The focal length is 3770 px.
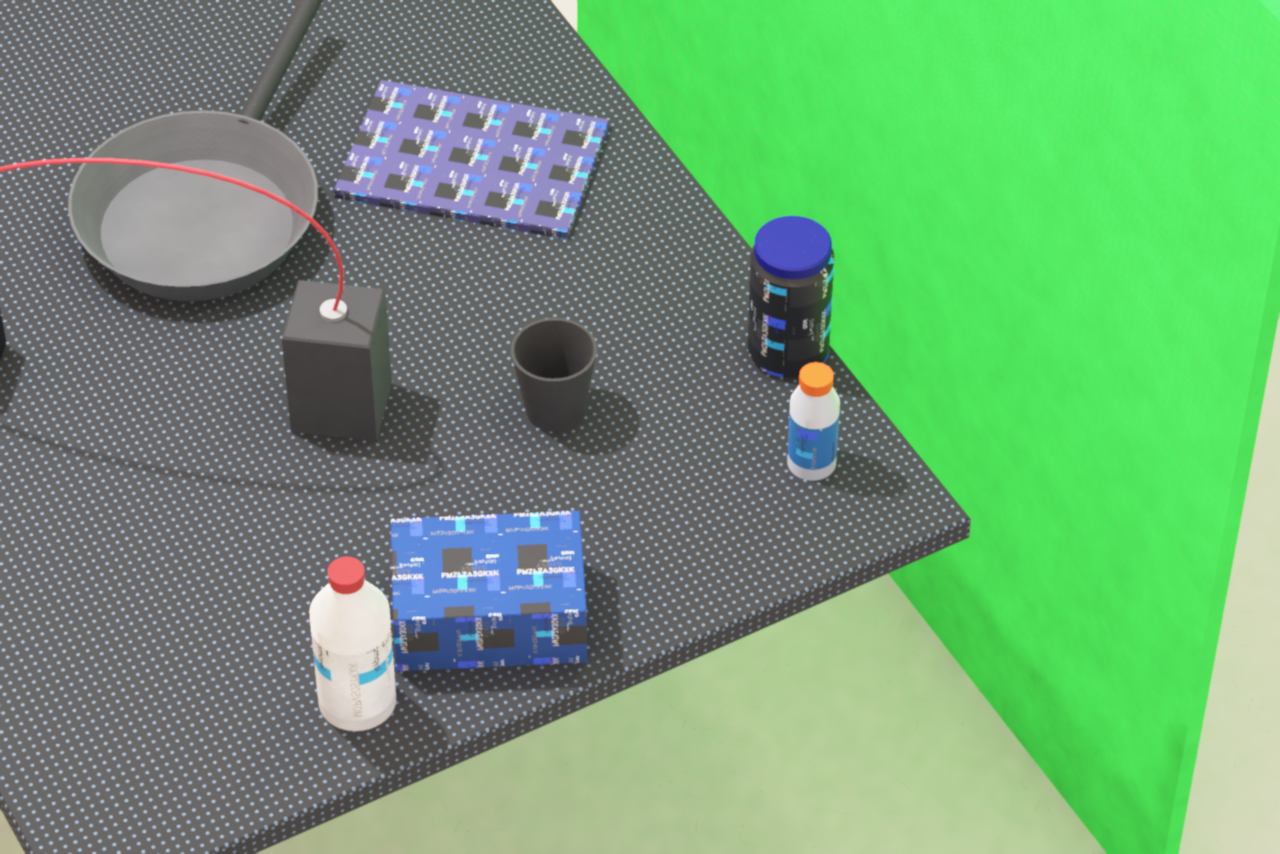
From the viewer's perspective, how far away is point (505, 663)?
3307 millimetres

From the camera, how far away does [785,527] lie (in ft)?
11.210

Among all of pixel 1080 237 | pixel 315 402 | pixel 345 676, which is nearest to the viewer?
pixel 345 676

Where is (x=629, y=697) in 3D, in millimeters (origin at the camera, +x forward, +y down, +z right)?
(4335, 311, -12)

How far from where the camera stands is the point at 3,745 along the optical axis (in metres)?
3.252

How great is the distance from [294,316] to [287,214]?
28.6cm

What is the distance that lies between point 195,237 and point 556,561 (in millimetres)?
589

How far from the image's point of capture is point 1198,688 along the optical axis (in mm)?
3840

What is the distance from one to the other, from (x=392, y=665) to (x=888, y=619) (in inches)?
50.16

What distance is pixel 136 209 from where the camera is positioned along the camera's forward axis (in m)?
3.680

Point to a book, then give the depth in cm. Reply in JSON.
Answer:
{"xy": [472, 159], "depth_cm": 371.6}

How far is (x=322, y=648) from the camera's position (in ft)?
10.470

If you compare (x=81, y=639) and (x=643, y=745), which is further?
(x=643, y=745)

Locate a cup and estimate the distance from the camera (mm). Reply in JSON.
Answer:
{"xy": [554, 371], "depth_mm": 3513}

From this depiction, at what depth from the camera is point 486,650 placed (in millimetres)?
3292

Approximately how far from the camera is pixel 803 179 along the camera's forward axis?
13.929ft

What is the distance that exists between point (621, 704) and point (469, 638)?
3.498ft

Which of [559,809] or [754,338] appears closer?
[754,338]

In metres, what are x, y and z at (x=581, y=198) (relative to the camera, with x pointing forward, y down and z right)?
(3.695, -0.224, -0.057)
